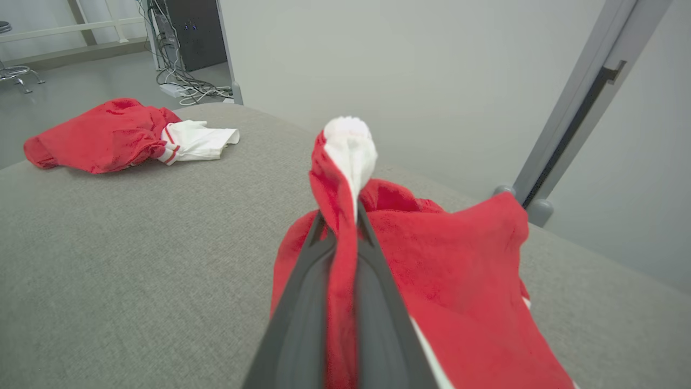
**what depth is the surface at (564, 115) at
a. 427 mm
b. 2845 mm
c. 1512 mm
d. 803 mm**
a.

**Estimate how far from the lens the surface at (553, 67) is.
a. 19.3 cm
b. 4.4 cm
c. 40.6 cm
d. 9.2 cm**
c.

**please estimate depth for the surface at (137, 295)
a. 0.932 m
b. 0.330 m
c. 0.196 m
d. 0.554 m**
c.

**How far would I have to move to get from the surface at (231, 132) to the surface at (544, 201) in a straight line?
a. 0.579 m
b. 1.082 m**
a.

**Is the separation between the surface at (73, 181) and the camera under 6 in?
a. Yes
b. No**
b.

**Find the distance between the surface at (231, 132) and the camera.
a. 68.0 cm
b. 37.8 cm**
b.

